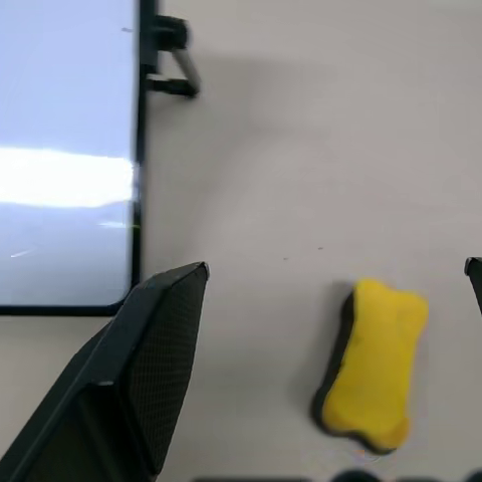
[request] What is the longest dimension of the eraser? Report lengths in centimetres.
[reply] 7 cm
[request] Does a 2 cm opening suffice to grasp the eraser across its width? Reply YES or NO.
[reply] NO
